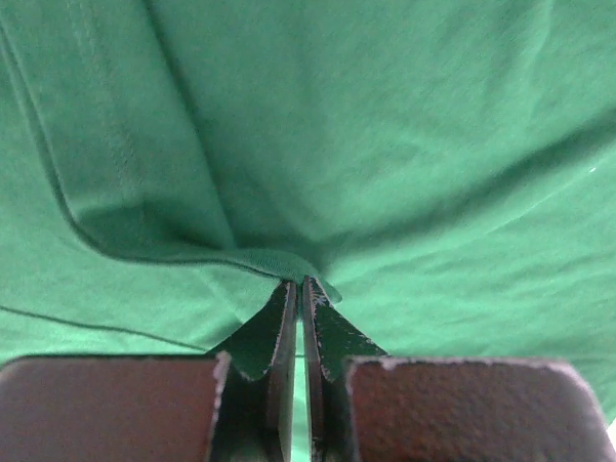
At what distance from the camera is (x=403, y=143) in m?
0.160

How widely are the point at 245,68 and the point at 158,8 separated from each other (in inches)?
1.21

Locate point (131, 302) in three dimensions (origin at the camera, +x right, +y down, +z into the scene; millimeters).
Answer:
(-83, 33, 180)

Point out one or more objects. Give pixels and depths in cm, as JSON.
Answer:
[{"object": "green cloth", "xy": [281, 261], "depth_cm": 17.6}]

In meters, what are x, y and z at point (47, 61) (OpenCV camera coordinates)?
(-0.080, -0.052, 0.118)

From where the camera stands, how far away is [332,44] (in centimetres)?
13.3

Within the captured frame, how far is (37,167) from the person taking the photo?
0.138 meters

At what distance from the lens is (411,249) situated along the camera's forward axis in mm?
192

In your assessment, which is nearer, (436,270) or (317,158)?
(317,158)

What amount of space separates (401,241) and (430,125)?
5.6 cm

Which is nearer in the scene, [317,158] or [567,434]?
[567,434]

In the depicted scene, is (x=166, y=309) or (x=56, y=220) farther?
(x=166, y=309)

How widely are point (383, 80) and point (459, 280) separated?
124 millimetres

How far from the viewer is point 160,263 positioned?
0.540ft

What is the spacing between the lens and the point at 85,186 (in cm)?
14.4

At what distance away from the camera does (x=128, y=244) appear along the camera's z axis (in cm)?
15.8

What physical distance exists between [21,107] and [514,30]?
16.9 cm

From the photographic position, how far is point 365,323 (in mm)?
226
